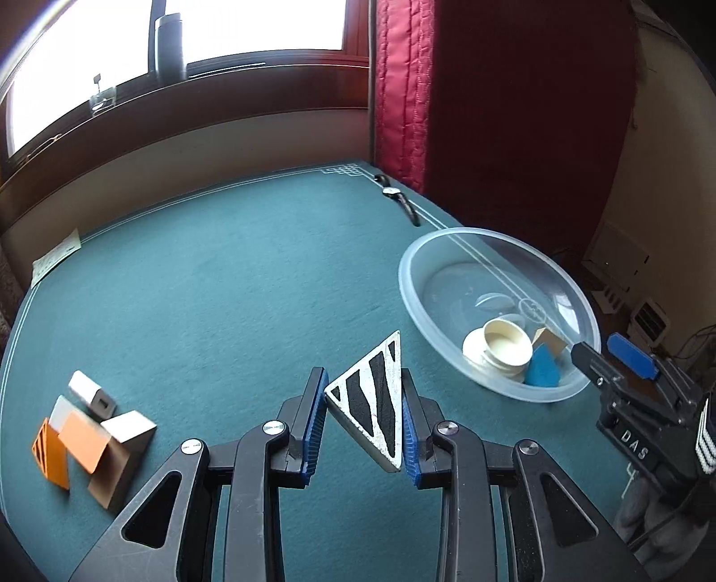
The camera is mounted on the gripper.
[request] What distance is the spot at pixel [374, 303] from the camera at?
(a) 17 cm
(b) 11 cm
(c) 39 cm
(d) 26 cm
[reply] (d) 26 cm
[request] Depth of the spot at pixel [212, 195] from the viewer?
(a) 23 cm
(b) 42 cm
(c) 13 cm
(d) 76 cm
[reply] (b) 42 cm
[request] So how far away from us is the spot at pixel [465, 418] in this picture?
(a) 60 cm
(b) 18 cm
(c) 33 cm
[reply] (b) 18 cm
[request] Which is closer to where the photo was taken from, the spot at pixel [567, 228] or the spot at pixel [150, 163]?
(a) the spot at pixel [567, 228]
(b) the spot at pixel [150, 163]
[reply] (b) the spot at pixel [150, 163]
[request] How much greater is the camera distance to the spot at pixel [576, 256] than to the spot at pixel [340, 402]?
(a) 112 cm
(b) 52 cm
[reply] (a) 112 cm
